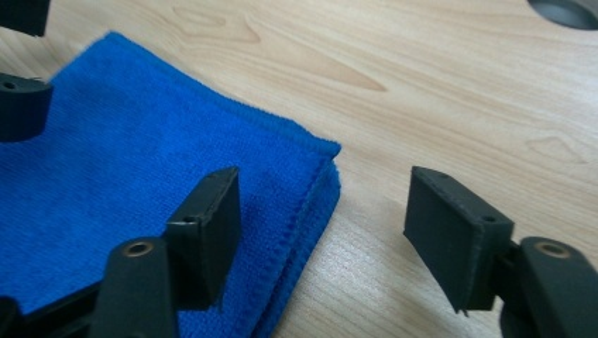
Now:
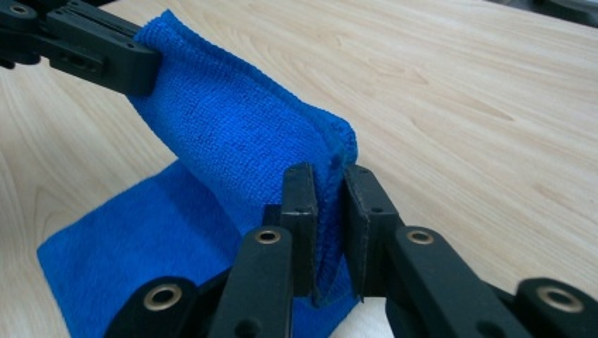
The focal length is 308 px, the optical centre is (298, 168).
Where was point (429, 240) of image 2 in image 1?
on the gripper
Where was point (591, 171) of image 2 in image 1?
[493, 170]
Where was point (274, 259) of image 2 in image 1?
on the gripper
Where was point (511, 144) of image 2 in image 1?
[379, 140]
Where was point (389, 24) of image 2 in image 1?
out of view
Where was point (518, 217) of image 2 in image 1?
[380, 295]
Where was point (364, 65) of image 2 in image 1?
[164, 22]
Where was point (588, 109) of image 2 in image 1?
[493, 49]
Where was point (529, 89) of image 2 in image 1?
[412, 25]
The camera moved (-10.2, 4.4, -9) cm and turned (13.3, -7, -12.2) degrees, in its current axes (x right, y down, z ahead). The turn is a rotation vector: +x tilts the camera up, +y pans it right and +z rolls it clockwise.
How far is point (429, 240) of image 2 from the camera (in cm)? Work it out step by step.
Same point in image 1: it moves with the camera, so can't triangulate
Depth ≈ 6.5 cm
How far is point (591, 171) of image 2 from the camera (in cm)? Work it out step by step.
Same point in image 1: (493, 170)
Lens distortion: small
Without the rotation = (493, 170) rotated by (-13.3, 7, 12.2) degrees = (548, 299)
Disparity in y = 299 − 171 = 128 px
Pixels from centre = 299 − 168 = 131 px
Depth = (focal length × move down − pixels from centre × move ahead) / disparity = (308 × 4.4 − 131 × (-9)) / 128 = (1355.2 − (-1179)) / 128 = 2534.2 / 128 = 19.8 cm
